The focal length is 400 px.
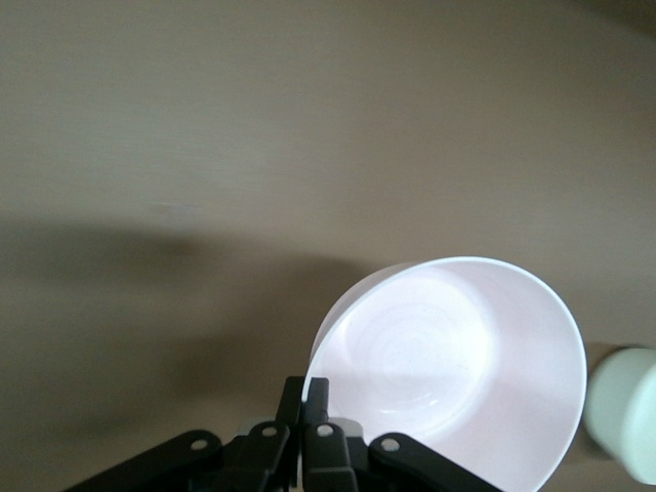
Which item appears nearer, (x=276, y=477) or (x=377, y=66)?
(x=276, y=477)

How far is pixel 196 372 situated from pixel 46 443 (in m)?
0.09

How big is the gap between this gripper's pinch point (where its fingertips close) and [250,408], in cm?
11.4

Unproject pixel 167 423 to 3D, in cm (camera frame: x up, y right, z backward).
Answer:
(-10.7, -10.1, -24.3)

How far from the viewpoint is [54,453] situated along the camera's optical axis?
22.4 cm

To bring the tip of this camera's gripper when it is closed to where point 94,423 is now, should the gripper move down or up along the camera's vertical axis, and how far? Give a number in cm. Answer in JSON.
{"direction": "down", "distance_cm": 3.9}

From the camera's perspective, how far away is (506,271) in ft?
0.51

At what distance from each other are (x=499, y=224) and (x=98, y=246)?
0.914 feet

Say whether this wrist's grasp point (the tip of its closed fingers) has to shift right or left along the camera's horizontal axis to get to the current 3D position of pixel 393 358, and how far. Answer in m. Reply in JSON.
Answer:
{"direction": "right", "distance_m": 0.042}

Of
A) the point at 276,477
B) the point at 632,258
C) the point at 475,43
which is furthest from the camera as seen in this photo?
the point at 632,258

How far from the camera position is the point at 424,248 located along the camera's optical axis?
292mm

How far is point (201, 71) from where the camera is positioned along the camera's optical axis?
22.6cm

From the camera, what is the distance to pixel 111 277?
224 millimetres

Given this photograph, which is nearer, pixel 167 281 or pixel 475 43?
pixel 167 281

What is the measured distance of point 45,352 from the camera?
8.52 inches

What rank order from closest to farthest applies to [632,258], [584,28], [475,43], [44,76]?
[44,76] < [475,43] < [584,28] < [632,258]

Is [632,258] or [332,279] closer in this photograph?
[332,279]

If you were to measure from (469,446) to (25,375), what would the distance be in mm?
236

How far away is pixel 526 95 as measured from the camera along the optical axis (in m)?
0.31

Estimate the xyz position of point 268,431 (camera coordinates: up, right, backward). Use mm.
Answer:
(-53, -19, -117)

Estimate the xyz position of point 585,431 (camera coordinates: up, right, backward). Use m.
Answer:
(-0.173, 0.244, -0.378)

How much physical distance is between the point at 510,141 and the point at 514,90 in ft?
0.13

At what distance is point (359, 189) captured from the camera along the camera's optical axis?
0.27 meters

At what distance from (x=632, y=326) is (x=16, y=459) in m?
0.50

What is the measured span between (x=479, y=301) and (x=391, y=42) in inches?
7.12

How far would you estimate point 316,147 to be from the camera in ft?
0.84

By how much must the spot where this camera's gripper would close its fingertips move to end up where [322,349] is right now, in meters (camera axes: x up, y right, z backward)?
(0.027, 0.007, 0.022)
